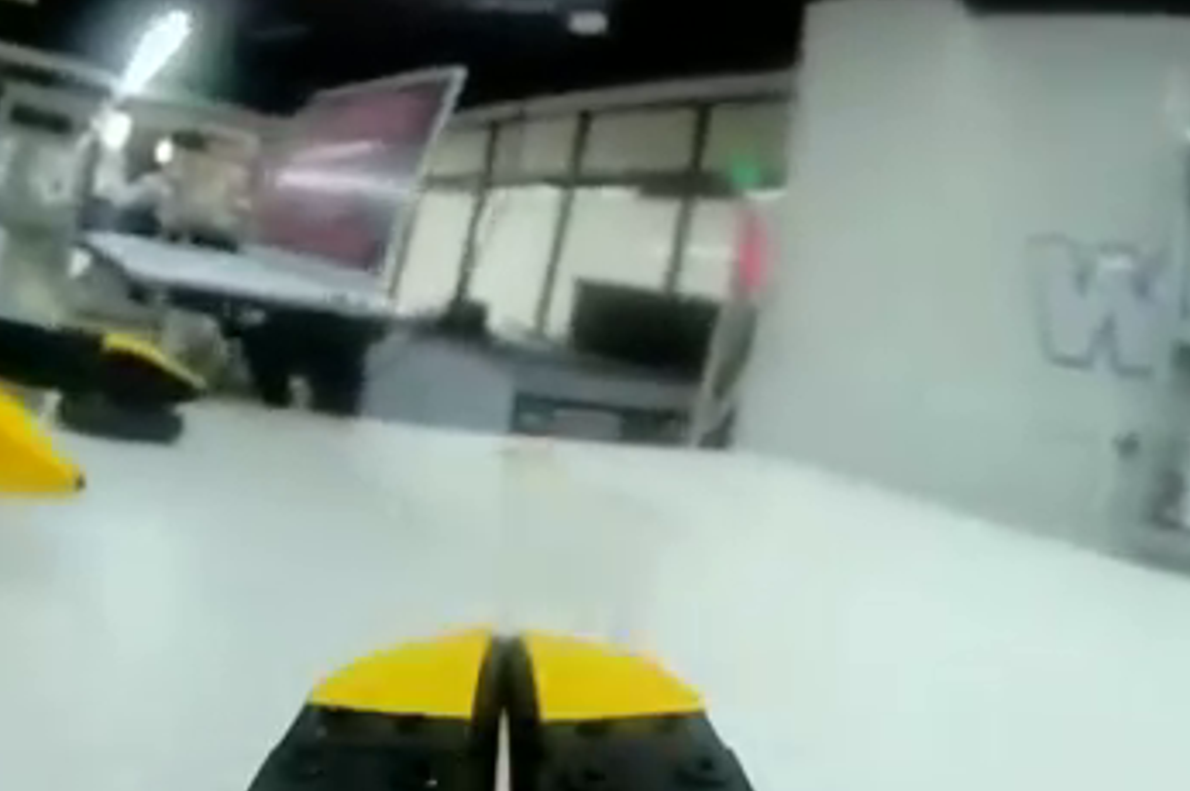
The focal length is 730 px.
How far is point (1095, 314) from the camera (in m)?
1.955
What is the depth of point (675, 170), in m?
4.064
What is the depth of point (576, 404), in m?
2.536
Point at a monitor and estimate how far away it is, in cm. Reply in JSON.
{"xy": [342, 166], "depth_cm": 82.2}
